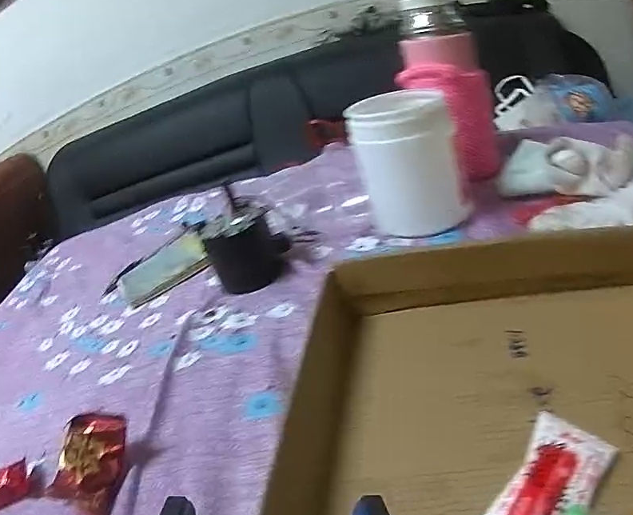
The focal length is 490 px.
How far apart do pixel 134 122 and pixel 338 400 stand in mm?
1545

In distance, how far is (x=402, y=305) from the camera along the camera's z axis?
0.300 metres

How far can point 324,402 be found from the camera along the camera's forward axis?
0.236 meters

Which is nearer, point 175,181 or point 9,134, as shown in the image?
point 175,181

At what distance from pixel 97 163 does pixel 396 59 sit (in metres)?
1.021

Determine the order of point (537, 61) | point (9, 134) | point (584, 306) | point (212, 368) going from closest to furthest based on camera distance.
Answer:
1. point (584, 306)
2. point (212, 368)
3. point (537, 61)
4. point (9, 134)

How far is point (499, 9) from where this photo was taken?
1304 mm

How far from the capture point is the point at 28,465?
0.282 metres

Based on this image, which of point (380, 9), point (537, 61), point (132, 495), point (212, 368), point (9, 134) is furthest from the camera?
point (9, 134)

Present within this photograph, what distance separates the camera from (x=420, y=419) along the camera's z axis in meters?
0.223

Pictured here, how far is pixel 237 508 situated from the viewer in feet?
0.689

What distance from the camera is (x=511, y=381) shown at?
0.225 metres

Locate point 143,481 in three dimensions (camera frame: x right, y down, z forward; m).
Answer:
(-0.097, 0.122, 0.241)

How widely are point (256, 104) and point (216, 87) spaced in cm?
17.3

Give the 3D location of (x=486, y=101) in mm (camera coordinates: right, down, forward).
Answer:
(163, -158, 443)

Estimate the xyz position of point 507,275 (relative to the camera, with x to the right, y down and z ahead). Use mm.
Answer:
(113, 6, 277)

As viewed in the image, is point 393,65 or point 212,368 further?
point 393,65

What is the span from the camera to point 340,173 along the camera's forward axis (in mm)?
565

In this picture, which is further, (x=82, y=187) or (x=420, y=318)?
(x=82, y=187)

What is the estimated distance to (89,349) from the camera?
16.04 inches

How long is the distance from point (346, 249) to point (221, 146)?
1.162m

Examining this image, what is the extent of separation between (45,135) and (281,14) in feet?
3.412

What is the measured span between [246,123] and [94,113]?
2.311 feet
